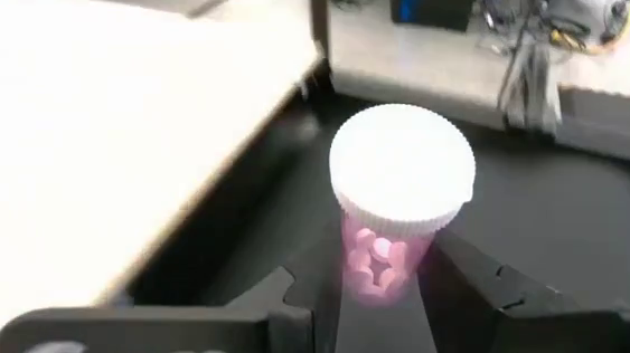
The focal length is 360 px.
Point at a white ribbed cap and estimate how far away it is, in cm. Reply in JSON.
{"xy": [401, 152], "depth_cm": 6.6}
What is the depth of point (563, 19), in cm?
219.3
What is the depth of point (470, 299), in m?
0.067
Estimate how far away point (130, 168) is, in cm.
14.3
